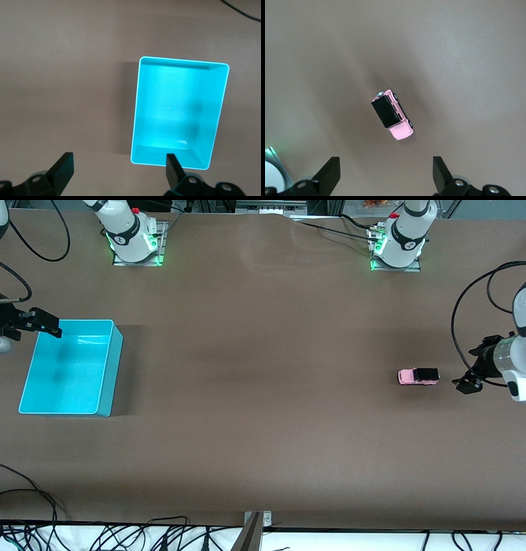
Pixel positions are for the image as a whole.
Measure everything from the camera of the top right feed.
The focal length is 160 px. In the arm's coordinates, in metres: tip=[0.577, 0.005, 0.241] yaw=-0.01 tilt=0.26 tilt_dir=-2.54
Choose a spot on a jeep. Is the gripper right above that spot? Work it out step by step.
Jeep: at (391, 114)
Going straight down, the gripper lands at: (413, 101)
Gap right in the image ~ -0.043 m
Gap up in the image ~ -0.017 m
Image right, in the arm's axes = (cos(yaw), sin(yaw)) = (cos(-0.01), sin(-0.01)) = (1.000, -0.010)
Image up, in the arm's axes = (-sin(yaw), cos(yaw)) = (0.010, 1.000)
Move = gap right * image right + gap up * image up = -0.043 * (1.000, -0.010) + (-0.017) * (0.010, 1.000) = (-0.043, -0.017) m
Goal = tip + move = (0.577, 0.005) + (-0.043, -0.017) = (0.534, -0.012) m
Distance to move = sqrt((-0.043)**2 + (-0.017)**2) = 0.046 m
Lined up (within 0.02 m)? 0.046 >= 0.02, so no
